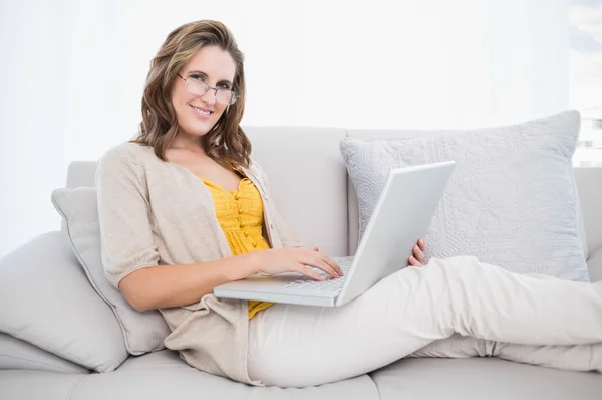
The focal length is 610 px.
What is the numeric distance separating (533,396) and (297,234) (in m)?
0.89

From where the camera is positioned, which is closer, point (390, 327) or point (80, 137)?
point (390, 327)

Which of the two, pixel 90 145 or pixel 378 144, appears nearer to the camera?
pixel 378 144

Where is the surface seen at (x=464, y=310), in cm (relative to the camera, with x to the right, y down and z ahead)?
(33, 22, 125)

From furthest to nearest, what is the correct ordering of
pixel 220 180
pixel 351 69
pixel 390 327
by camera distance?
pixel 351 69
pixel 220 180
pixel 390 327

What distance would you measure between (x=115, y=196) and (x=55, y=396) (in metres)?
0.45

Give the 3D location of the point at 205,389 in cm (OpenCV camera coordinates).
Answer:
(-19, 37, 119)

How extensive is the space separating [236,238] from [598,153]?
270 centimetres

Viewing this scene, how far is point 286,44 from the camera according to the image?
3.38 meters

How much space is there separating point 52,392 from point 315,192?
3.18 feet

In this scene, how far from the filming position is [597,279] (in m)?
1.70

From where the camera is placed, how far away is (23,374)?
4.05 feet

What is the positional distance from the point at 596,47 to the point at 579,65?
0.46 feet

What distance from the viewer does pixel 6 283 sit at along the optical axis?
4.17 ft

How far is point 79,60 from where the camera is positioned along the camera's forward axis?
344cm

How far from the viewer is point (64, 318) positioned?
1.28 m

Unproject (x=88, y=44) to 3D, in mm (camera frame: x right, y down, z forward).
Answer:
(-1186, -867, 3418)

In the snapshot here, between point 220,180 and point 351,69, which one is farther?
point 351,69

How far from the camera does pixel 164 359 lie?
4.57 ft

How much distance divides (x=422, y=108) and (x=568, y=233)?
1.85 metres

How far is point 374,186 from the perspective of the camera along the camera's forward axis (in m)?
1.77

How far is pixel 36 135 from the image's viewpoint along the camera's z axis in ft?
11.5

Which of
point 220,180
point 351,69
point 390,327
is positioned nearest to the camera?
point 390,327
